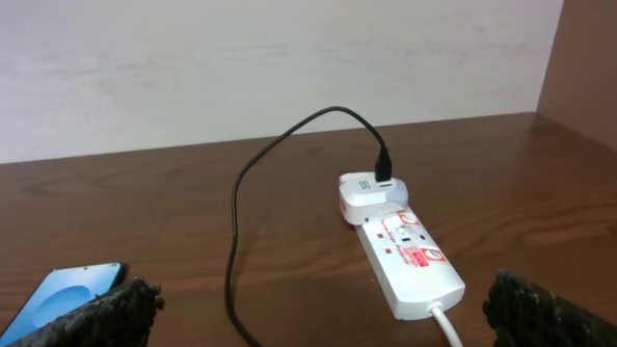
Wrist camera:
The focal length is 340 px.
find the forward offset of the phone from the fingertips along the approach axis
A rough figure will do. Write numbers in words.
seventeen centimetres
what sideways move puts the gripper in line with the phone? A rough figure will do. Write numbers in words.
twenty-three centimetres left
